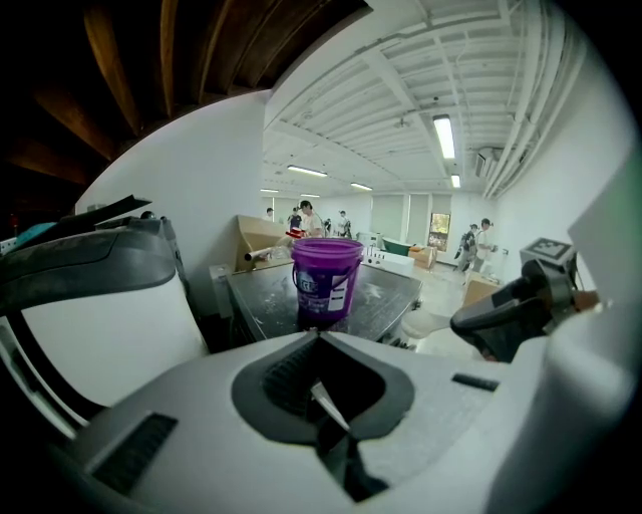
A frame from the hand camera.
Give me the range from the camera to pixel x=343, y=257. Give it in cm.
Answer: 27.4 cm.
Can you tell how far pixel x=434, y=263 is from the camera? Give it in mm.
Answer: 4296 mm.
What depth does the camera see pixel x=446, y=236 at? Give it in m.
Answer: 4.233 m.
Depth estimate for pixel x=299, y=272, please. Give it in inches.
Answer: 12.3 in.
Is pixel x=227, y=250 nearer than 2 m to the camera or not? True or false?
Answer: True.
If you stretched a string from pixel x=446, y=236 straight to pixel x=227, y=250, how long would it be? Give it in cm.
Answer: 605.3 cm.
